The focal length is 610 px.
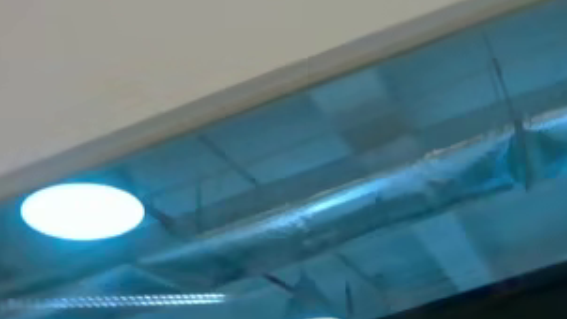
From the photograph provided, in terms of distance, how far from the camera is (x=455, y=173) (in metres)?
1.77

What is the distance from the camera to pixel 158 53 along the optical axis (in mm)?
1325

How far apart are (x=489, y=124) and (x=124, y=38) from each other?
95.7 centimetres

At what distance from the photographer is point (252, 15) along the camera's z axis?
123.9 cm

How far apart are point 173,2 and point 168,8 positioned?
0.02 m

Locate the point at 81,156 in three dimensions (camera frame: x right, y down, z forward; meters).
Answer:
(-0.405, -0.006, 1.356)

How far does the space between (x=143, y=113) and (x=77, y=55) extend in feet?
0.84

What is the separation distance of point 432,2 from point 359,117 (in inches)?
18.00

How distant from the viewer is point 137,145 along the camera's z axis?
1.33 metres

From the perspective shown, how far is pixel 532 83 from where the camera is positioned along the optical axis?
1.45 meters

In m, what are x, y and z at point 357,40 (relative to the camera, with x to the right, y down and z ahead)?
(0.138, -0.219, 1.114)

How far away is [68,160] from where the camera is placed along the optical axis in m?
1.37

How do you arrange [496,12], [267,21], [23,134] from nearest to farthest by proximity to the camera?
[496,12] < [267,21] < [23,134]

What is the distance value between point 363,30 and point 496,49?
35.4 centimetres

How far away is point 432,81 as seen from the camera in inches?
53.59

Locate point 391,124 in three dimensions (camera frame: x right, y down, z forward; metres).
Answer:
(0.279, -0.089, 1.543)

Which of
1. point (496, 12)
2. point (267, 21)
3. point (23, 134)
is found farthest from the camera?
point (23, 134)

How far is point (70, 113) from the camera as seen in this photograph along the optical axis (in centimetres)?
138.5

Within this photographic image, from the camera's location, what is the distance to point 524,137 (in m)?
1.71

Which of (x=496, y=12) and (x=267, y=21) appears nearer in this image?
(x=496, y=12)

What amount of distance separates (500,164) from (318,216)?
0.59 metres
